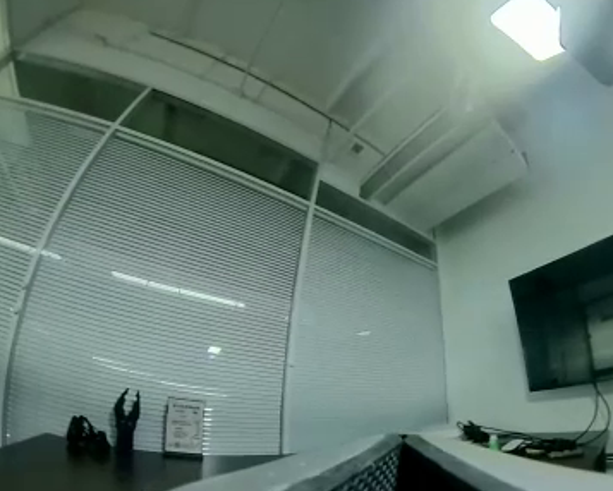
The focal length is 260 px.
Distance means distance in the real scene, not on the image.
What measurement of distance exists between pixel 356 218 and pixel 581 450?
2.003 meters

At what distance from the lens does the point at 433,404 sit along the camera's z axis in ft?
4.911

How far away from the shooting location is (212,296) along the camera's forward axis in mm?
1332

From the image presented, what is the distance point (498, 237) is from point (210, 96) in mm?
2450

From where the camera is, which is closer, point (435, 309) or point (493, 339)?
point (493, 339)

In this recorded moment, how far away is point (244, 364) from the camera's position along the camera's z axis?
48.48 inches

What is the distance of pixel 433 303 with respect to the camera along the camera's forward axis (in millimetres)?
1976

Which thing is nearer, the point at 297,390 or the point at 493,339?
the point at 297,390

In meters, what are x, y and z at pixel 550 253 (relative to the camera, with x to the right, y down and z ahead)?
(1.646, -0.035, 1.285)

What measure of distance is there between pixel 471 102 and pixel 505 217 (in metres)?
1.070

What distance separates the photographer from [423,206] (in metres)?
2.120

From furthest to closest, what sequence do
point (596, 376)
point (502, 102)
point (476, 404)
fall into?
point (502, 102) > point (476, 404) > point (596, 376)

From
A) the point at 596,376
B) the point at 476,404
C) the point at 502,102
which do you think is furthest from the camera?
the point at 502,102

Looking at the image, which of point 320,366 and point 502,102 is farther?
point 502,102

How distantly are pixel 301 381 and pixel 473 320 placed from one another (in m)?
1.382

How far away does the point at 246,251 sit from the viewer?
1520 mm

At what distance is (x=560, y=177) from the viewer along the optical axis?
4.631 ft

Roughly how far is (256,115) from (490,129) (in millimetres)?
1646

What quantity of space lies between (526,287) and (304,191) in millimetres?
1617

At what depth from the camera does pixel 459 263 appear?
2.016 metres

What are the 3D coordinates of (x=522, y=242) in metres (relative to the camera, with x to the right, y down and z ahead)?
(1.595, -0.099, 1.525)

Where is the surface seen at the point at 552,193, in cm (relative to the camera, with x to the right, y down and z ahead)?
(180.8, -52.9, 143.8)

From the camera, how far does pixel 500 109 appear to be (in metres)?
1.793
